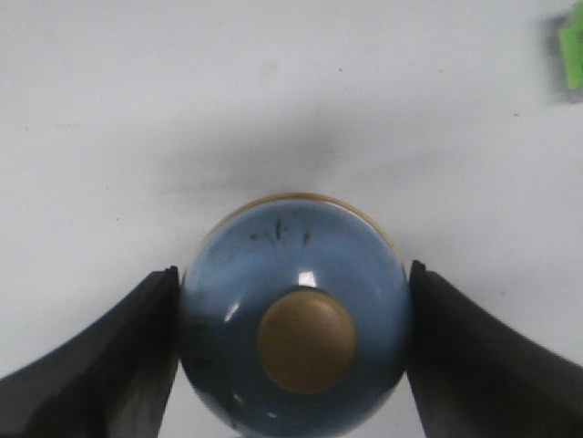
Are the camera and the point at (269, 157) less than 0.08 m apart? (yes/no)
no
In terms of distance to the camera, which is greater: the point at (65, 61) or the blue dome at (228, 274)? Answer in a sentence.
I think the point at (65, 61).
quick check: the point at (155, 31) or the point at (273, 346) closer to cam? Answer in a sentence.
The point at (273, 346) is closer to the camera.
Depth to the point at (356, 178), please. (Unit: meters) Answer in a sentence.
That's 0.189 m.
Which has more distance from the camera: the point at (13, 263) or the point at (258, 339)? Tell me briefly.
The point at (13, 263), by depth.
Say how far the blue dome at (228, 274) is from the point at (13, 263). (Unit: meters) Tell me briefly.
Looks like 0.126 m.
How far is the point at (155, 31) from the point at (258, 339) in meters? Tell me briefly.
Somewhere around 0.140 m.
